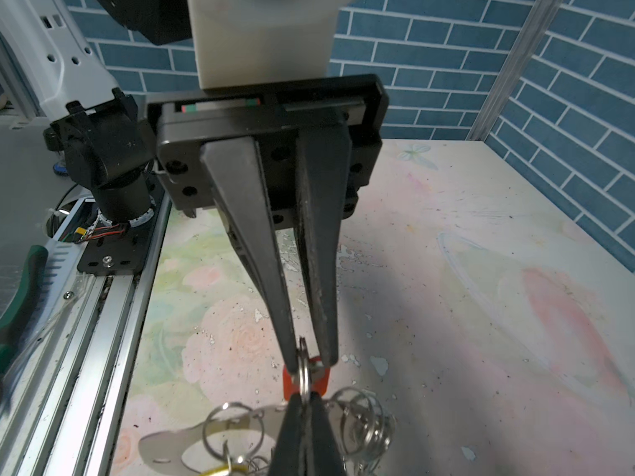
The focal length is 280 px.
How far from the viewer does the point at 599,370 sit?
345 millimetres

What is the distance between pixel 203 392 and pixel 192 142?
0.243 meters

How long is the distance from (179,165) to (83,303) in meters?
0.299

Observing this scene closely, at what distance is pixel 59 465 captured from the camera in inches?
8.23

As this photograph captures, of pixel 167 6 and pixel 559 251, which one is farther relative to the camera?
pixel 559 251

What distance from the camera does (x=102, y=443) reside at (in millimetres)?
222

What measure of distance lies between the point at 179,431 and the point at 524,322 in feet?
1.353

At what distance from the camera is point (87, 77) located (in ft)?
0.858

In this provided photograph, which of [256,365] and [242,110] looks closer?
[242,110]

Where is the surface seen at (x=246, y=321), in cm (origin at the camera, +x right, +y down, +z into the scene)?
(-8.1, 8.9, 31.5)

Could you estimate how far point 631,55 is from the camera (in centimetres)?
50.3

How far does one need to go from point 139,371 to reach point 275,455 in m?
0.266

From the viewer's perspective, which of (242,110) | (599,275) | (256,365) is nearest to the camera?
(242,110)

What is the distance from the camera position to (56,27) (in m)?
0.240

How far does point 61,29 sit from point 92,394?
309mm

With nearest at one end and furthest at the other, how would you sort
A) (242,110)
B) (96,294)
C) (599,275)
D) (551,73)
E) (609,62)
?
(242,110) < (96,294) < (599,275) < (609,62) < (551,73)

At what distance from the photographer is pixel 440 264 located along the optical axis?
1.391 feet

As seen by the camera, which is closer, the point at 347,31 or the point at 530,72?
the point at 347,31

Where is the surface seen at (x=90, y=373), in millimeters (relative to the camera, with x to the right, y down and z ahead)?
(-218, 122, 256)

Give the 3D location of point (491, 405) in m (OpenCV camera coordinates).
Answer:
(0.178, 0.161, 0.295)

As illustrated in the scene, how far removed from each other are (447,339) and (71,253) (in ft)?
1.545

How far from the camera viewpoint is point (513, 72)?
68.1 cm

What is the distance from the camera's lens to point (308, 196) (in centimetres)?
10.3
